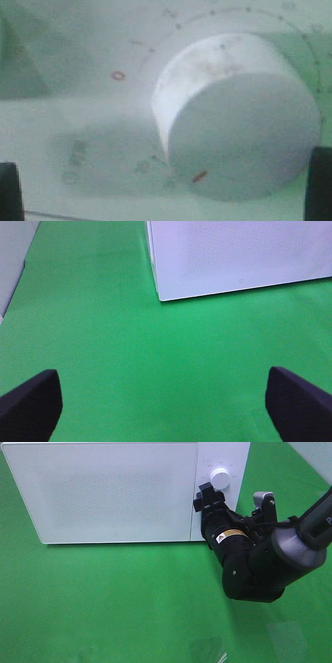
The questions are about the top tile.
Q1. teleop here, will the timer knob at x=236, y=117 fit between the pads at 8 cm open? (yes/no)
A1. Yes

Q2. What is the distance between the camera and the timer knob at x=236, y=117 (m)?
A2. 0.113

